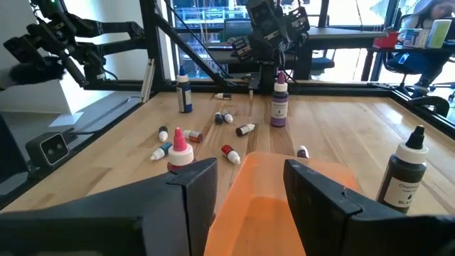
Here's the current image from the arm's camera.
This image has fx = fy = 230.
vertical distance from gripper axis to the orange tray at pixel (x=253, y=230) (end-effector frame)? (Unit: cm) Tell me briefly.
Answer:
Estimate: 15.3 centimeters down.
How far to the left or right of where the gripper is pointing is the bottle at pixel (x=407, y=167)? (Unit: cm) Tell me briefly.
Answer:
It comes to 15.5 centimeters right.
Quick one: fingertip distance to the white cap at pixel (x=180, y=157)? (Unit: cm) Tell me briefly.
Answer:
roughly 15.6 centimeters
How far away along the pointing direction is the bottle at pixel (x=407, y=167) from the gripper fingertips? (Unit: cm) Tell me briefly.
Answer:
The bottle at pixel (x=407, y=167) is 9.4 centimeters ahead.
What's the remaining forward stroke to the orange tray? (Unit: cm) Tell me briefly.
Answer:
The orange tray: 11.8 centimeters.
